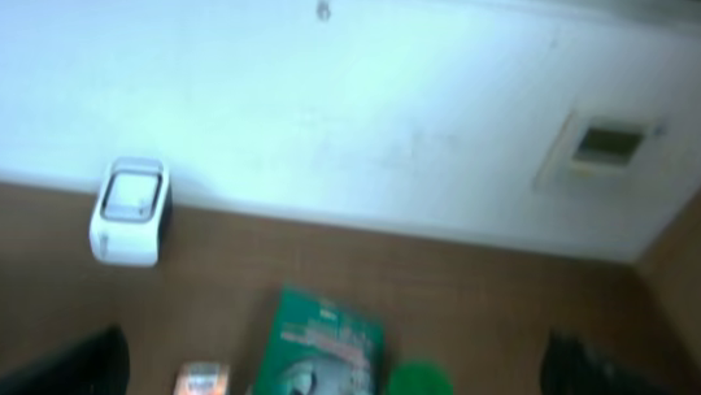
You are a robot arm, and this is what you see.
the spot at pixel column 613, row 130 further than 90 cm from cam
nope
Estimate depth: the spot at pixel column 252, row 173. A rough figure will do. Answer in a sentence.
The spot at pixel column 252, row 173 lies at roughly 65 cm from the camera.
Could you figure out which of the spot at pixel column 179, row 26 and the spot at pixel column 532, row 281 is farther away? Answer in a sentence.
Measured from the camera, the farther of the spot at pixel column 179, row 26 and the spot at pixel column 532, row 281 is the spot at pixel column 532, row 281.
